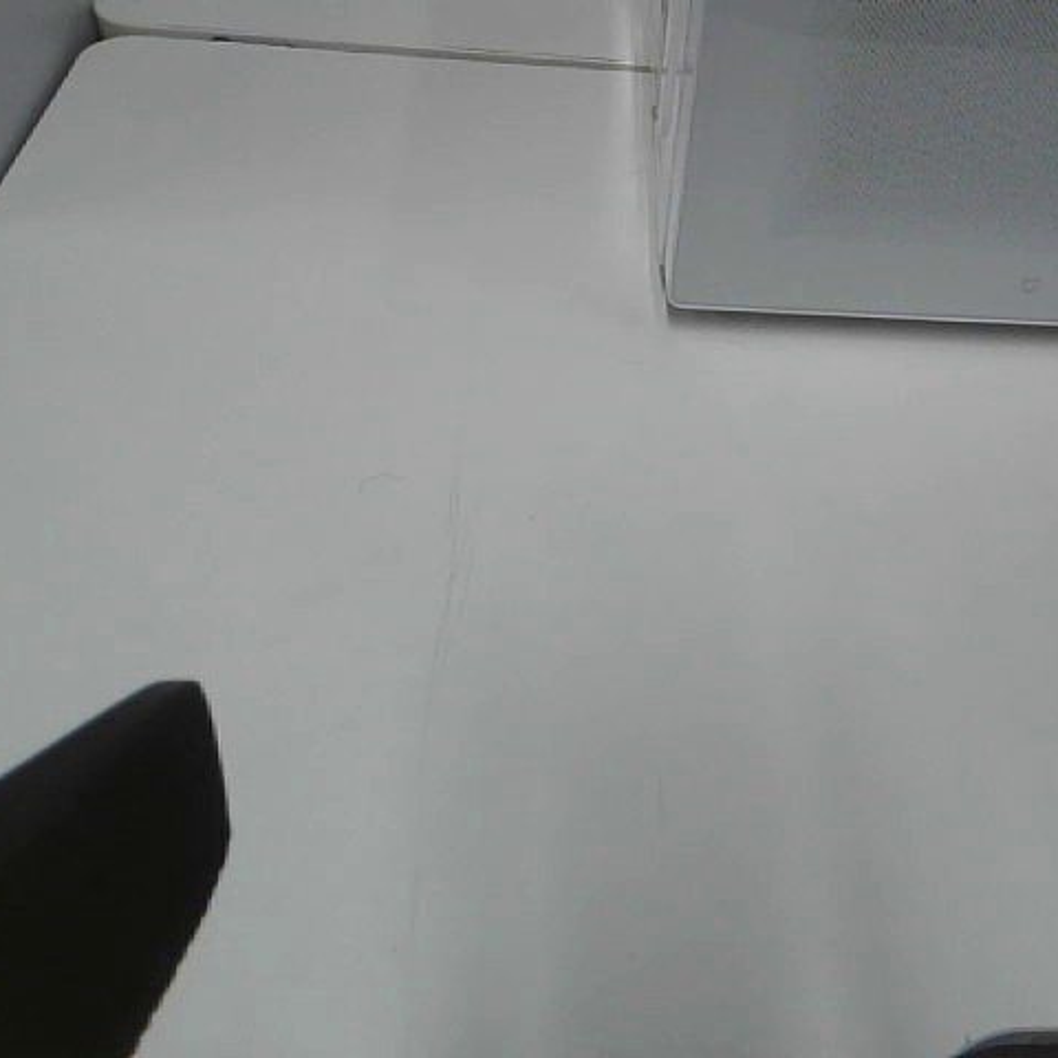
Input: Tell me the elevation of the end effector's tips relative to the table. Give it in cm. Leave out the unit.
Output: 25.1
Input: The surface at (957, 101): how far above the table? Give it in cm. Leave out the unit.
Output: 13.1
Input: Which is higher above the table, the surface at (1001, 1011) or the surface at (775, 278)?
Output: surface at (775, 278)
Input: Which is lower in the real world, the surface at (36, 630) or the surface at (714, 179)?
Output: surface at (36, 630)
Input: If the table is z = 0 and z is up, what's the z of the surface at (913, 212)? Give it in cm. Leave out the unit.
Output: 7.7
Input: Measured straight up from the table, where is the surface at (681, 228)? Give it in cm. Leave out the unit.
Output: 5.9
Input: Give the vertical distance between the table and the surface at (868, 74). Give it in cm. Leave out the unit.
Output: 14.1
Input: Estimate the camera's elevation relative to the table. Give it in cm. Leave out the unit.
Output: 36.3
